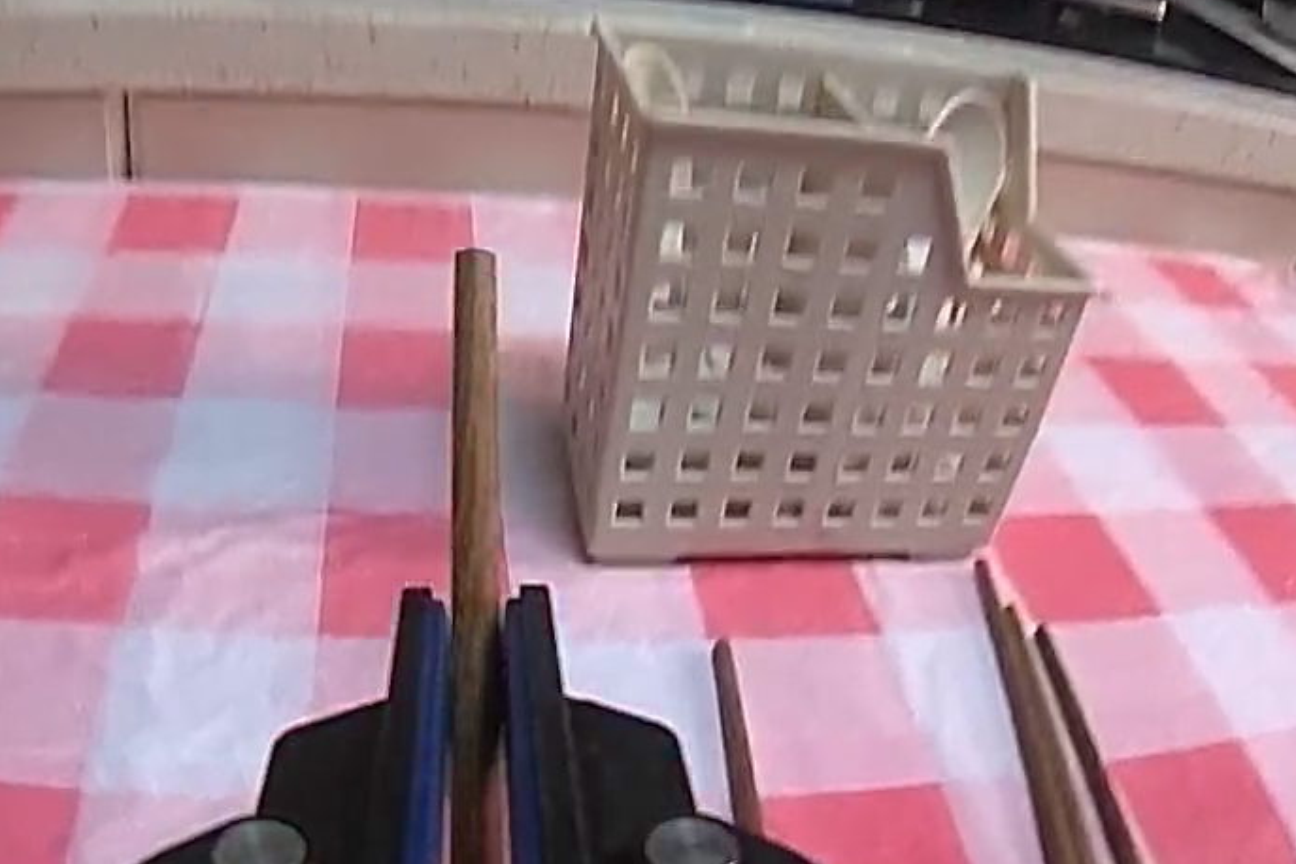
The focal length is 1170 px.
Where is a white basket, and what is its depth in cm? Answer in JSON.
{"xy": [821, 287], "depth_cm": 30.3}
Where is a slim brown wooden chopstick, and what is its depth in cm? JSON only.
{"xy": [476, 287], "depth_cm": 17.1}
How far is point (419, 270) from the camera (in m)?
0.513
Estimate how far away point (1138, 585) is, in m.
0.356
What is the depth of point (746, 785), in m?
0.278
